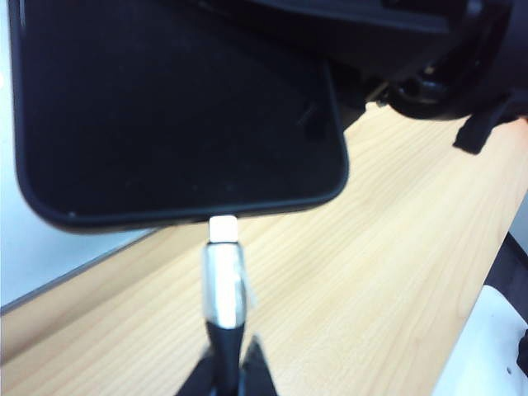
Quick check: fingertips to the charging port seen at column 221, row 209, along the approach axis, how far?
0.010 metres
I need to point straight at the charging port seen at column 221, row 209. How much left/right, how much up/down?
0.002 metres left, then 0.035 metres up
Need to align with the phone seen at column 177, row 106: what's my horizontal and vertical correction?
0.013 metres left, then 0.055 metres up
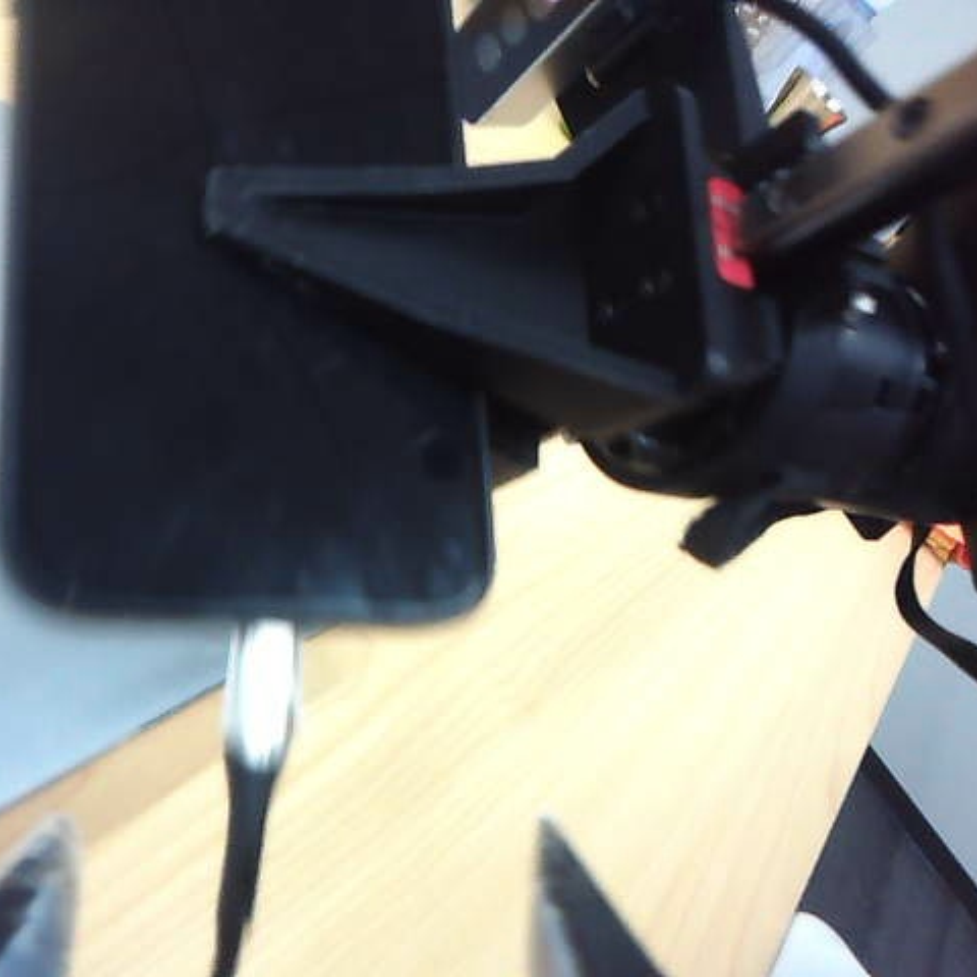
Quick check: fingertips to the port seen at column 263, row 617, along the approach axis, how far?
0.044 metres
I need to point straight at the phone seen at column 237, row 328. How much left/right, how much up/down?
0.014 metres left, then 0.032 metres up
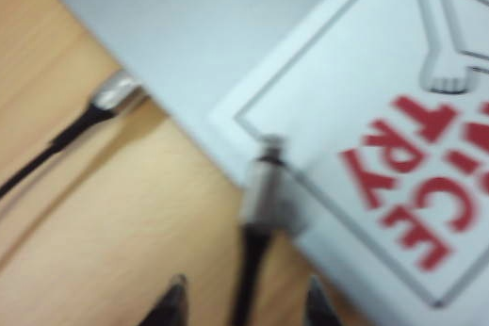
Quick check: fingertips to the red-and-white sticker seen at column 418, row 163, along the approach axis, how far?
0.029 metres
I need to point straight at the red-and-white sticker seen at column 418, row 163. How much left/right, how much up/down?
0.044 metres right, then 0.016 metres up
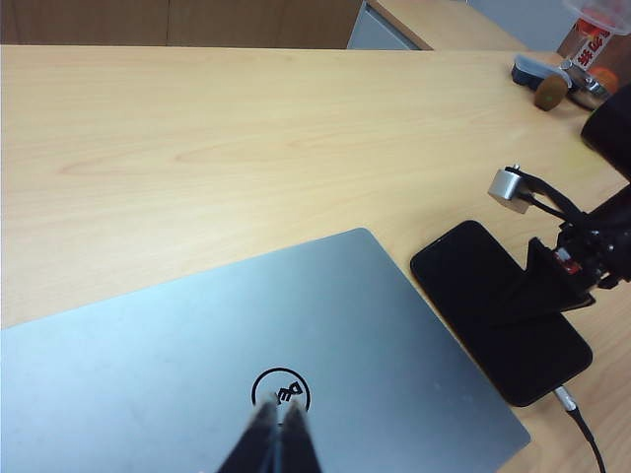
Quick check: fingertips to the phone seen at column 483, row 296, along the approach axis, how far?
0.277 metres
